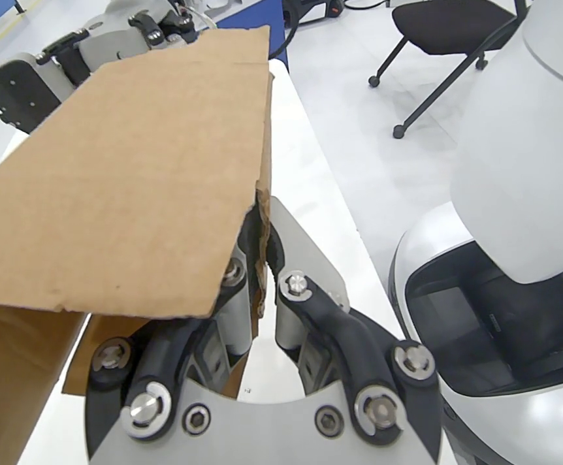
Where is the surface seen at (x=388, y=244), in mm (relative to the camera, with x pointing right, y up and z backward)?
(372, -41, -1124)

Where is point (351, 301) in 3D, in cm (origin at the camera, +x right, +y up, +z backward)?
(7.0, -6.9, -32.8)

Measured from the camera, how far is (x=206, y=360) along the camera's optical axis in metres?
0.083

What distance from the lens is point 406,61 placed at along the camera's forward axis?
1801 millimetres

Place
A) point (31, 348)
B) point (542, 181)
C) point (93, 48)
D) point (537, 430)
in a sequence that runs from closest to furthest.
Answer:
point (31, 348) → point (93, 48) → point (542, 181) → point (537, 430)

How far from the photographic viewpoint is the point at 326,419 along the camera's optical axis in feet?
0.212

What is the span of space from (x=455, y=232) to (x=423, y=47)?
32.60 inches

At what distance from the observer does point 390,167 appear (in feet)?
4.361

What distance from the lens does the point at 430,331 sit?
0.724 metres

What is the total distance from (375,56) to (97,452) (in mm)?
2227

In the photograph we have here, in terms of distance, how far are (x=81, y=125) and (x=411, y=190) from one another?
1.301 meters

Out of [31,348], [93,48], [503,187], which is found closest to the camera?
[31,348]

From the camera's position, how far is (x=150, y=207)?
72 mm

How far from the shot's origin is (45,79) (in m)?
0.191

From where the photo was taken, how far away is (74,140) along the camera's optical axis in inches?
3.42

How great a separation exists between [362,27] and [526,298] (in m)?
2.165

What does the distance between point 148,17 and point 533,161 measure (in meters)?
0.301

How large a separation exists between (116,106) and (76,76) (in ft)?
0.517

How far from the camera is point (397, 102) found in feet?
5.172

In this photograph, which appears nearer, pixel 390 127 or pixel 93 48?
pixel 93 48

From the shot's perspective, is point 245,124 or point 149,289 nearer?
point 149,289

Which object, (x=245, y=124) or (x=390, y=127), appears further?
(x=390, y=127)

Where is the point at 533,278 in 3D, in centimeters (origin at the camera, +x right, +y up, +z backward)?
(23.0, -4.2, -29.4)
